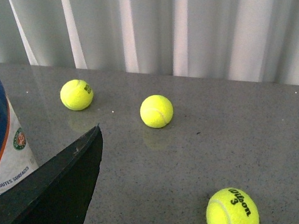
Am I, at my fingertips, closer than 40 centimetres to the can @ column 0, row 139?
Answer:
Yep.
